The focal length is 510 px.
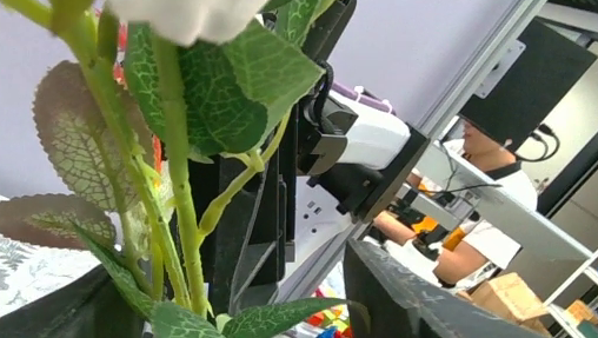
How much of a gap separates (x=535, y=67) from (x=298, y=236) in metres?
0.854

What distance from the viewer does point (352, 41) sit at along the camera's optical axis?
0.801 metres

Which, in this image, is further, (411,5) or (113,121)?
(411,5)

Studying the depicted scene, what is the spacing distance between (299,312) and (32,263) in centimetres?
67.4

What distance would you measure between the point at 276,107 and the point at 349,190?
0.477 m

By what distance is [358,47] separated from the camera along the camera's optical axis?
0.808 metres

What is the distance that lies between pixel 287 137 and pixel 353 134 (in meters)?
0.222

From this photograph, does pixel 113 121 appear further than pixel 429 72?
No

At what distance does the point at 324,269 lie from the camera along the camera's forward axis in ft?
2.696

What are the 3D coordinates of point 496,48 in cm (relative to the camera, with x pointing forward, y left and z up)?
(82.7, -30.7, 18.8)

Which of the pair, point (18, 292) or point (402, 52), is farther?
point (402, 52)

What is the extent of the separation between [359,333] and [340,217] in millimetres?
450

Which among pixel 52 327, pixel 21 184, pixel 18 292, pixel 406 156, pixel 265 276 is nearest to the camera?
pixel 52 327

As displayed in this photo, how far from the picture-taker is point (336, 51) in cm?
80.3

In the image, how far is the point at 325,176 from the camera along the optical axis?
1.880 ft

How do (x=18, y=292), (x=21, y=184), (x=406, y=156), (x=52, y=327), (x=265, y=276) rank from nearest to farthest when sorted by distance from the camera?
(x=52, y=327)
(x=265, y=276)
(x=406, y=156)
(x=18, y=292)
(x=21, y=184)

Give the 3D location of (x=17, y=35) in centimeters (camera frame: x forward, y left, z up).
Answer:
(69.3, 40.1, 18.9)

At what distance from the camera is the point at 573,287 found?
13.606ft

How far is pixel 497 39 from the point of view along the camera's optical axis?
822 mm

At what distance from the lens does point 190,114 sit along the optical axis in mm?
97

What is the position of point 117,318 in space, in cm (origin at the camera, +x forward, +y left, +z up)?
(10.1, 3.8, -3.1)

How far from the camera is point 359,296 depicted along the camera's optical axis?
12.3 cm

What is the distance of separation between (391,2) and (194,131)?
2.454ft
